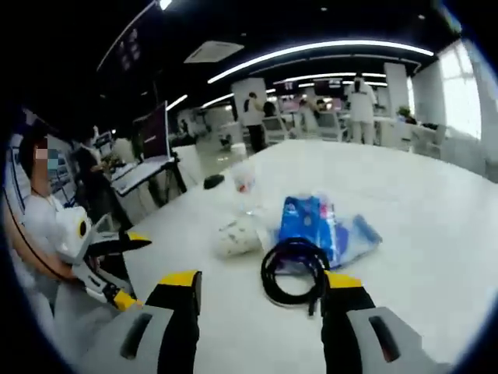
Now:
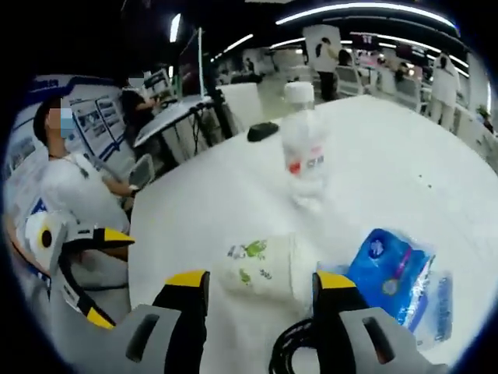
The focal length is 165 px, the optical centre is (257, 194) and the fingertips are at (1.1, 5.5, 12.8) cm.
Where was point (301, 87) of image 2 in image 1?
[234, 146]
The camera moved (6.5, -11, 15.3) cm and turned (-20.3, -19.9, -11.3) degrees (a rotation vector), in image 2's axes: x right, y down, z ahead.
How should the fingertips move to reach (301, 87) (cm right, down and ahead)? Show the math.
Match in image 1: (234, 146)
Lens distortion: too large to triangulate
Estimated depth ≈ 13.8 cm
Right of the camera ≈ 4.5 cm
Down from the camera ≈ -10.9 cm
From the fingertips = (right, down, depth) - fingertips = (4.5, -10.9, 13.8) - (1.1, 5.5, 12.8) = (3.4, -16.4, 1.0) cm
Between the fingers? no
